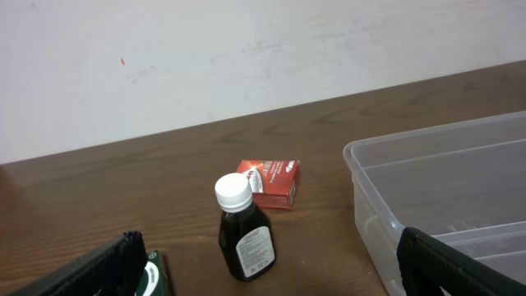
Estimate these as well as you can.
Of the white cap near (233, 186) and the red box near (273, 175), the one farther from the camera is the red box.
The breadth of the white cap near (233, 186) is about 29 millimeters.
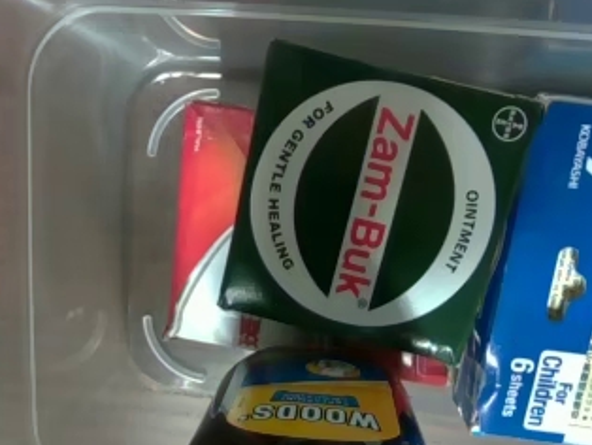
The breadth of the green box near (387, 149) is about 59 millimeters.
